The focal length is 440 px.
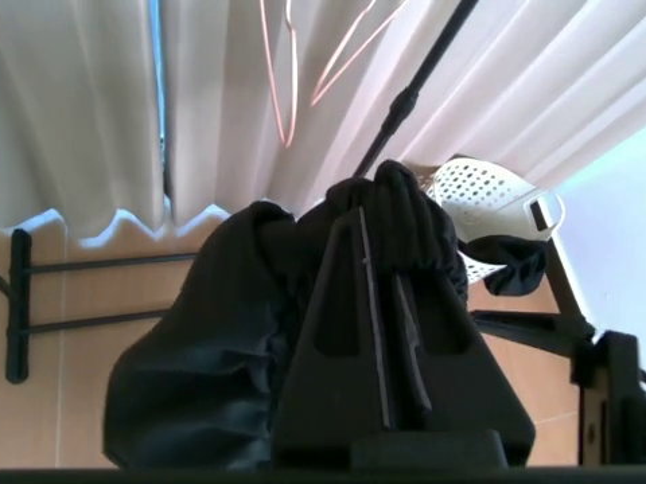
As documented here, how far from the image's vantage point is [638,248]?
4.556 ft

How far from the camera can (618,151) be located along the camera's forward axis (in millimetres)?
1427

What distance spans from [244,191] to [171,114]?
39.6 cm

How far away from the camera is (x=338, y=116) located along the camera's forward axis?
3.434ft

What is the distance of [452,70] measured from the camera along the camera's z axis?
968 mm

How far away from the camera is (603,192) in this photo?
4.884 feet

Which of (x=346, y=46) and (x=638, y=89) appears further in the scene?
(x=638, y=89)

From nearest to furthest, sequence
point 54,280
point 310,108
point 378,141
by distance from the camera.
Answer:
point 378,141 → point 310,108 → point 54,280

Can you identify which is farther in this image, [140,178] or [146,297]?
[146,297]

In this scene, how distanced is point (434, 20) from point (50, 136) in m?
0.820

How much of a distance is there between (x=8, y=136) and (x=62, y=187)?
154 mm

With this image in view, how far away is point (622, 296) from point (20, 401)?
71.27 inches

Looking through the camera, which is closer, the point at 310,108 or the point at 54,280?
the point at 310,108

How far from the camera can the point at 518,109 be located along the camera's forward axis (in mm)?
1178

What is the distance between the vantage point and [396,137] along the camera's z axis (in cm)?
117.8

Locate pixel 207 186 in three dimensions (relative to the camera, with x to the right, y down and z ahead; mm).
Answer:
(-328, -161, 1280)

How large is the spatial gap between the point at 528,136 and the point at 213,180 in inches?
37.47

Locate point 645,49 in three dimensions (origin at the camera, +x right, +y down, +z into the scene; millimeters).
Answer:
(765, -459, 1004)

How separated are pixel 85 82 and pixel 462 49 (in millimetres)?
764

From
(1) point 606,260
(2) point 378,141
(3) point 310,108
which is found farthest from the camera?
(1) point 606,260

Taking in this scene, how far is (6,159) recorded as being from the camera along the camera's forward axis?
1017 mm

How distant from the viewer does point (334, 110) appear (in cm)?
103.9

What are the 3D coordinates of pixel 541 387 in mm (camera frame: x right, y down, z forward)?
(774, 517, 1520)
